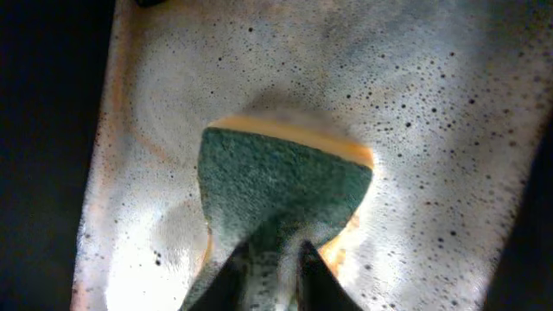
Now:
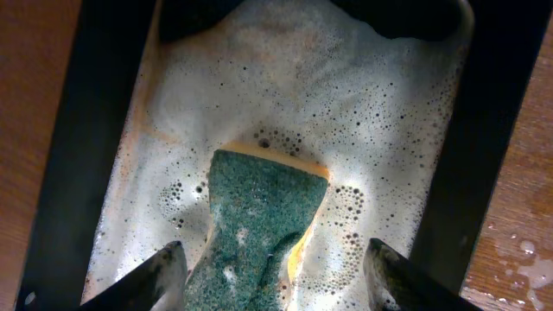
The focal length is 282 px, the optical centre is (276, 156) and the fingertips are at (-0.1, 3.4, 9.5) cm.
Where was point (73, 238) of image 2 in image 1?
[49, 245]
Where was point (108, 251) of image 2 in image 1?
[96, 257]
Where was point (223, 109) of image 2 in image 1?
[223, 95]
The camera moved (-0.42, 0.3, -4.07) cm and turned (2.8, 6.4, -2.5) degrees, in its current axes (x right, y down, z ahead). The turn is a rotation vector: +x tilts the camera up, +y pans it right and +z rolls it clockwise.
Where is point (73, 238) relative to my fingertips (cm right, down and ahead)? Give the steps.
Same point in image 1: (49, 245)
Lens distortion: small
Without the rotation = (49, 245) rotated by (-2.8, -6.4, 2.5) degrees = (-18, 259)
Shift in x = -18 - 73 = -91 px
Pixels from centre = -18 - 276 = -294 px
Depth = (focal length * move right - pixels from centre * move ahead) / shift = (282 * (-0.42) - (-294) * (-4.07)) / (-91) = (-118.44 - 1196.58) / (-91) = -1315.02 / (-91) = 14.5 cm
Right of the camera ~ -10.6 cm
Down from the camera ~ 4.3 cm
Offset = (right, down, depth) - fingertips = (-10.6, 4.3, 14.5) - (-0.1, 3.4, 9.5) = (-10.5, 0.9, 5.0) cm
Would the fingertips close on that exact spot? no
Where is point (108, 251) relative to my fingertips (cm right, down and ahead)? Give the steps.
Same point in image 1: (96, 257)
Lens distortion: small
Without the rotation = (96, 257) rotated by (-2.8, -6.4, 2.5) degrees = (39, 273)
Shift in x = 39 - 108 = -69 px
Pixels from centre = 39 - 276 = -237 px
Depth = (focal length * move right - pixels from centre * move ahead) / shift = (282 * (-0.42) - (-237) * (-4.07)) / (-69) = (-118.44 - 964.59) / (-69) = -1083.03 / (-69) = 15.7 cm
Right of the camera ~ -9.5 cm
Down from the camera ~ 5.4 cm
Offset = (right, down, depth) - fingertips = (-9.5, 5.4, 15.7) - (-0.1, 3.4, 9.5) = (-9.4, 2.0, 6.2) cm
Would the fingertips close on that exact spot? no
